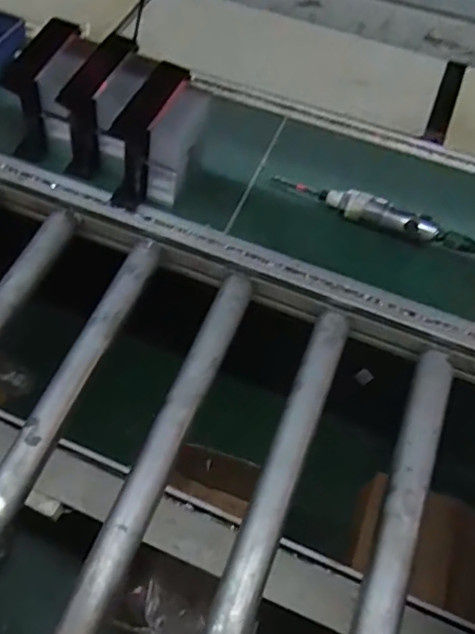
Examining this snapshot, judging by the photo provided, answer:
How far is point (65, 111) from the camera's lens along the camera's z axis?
855 millimetres

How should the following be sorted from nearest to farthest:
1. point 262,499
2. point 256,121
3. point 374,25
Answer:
point 374,25, point 262,499, point 256,121

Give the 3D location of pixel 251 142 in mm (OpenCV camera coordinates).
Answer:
(20, -290, 974)

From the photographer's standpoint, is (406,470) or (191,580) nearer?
(406,470)

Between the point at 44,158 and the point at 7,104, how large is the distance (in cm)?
10.3

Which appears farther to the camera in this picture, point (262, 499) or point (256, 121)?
point (256, 121)

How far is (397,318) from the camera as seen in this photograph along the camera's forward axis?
2.779ft

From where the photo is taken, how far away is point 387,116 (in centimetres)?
108.5

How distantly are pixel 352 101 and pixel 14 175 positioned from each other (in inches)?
24.17

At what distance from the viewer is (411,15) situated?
0.56m

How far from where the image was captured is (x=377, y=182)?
0.98 metres

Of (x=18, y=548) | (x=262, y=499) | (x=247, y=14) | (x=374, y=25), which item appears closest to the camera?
(x=374, y=25)

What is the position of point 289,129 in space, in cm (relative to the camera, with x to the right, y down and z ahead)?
(8.6, -32.3, 102.2)

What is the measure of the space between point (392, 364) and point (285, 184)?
2.683ft

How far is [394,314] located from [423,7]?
0.41 meters

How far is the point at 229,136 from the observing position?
94.4cm

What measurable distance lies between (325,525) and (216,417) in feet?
1.90

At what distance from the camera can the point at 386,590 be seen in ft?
2.12

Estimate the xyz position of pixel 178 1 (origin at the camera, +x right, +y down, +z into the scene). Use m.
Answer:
(-0.107, -0.549, 1.014)

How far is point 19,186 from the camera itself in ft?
2.99

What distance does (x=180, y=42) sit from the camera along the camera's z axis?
1.09 metres

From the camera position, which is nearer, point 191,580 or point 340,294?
point 340,294

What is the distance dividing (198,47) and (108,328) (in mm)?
640
